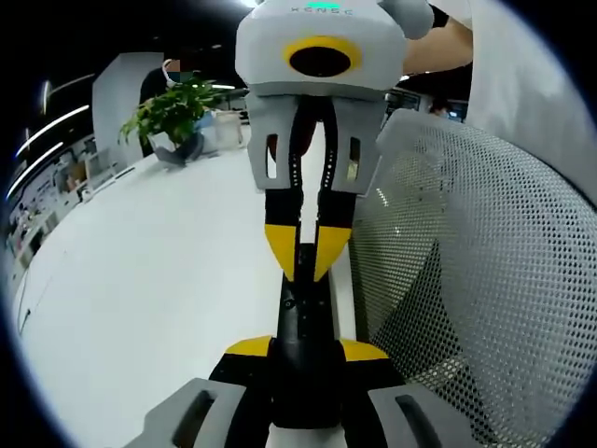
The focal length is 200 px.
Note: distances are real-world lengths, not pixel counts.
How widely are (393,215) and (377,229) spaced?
2.7cm

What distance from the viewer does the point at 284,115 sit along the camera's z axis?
0.100 metres

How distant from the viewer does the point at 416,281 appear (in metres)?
0.160

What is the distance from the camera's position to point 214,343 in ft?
0.396

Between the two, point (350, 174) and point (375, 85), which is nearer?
point (375, 85)

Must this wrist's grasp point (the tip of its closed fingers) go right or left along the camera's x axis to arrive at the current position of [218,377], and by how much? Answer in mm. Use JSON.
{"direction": "left", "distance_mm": 35}

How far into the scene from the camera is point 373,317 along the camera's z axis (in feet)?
0.617

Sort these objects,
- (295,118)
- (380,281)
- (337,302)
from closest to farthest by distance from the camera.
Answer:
(295,118), (337,302), (380,281)

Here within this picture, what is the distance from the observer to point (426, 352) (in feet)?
0.407

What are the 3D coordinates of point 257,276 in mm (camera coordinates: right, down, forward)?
(-47, 31, 174)

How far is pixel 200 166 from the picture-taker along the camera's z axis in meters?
0.457

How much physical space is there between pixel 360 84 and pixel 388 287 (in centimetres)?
17.8

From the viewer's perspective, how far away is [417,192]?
18.1 cm

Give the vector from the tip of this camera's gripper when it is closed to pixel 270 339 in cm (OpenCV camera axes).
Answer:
(-1.9, 0.4, -2.4)

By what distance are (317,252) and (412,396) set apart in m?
0.104

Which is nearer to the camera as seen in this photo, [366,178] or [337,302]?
[366,178]

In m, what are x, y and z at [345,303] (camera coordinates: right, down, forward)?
(0.029, 0.049, 0.153)

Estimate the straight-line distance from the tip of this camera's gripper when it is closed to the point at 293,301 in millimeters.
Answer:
20

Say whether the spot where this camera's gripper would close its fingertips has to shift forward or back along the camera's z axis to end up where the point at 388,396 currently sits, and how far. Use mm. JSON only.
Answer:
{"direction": "back", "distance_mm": 74}

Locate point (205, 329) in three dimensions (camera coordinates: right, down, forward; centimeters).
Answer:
(-8.1, 6.8, 12.9)

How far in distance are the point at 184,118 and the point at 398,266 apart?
0.691 m

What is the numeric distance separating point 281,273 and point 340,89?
0.499 feet

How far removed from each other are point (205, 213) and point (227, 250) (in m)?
0.102

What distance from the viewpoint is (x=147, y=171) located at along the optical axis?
20.38 inches

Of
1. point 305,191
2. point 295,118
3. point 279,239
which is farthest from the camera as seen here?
point 305,191

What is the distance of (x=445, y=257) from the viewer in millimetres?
139
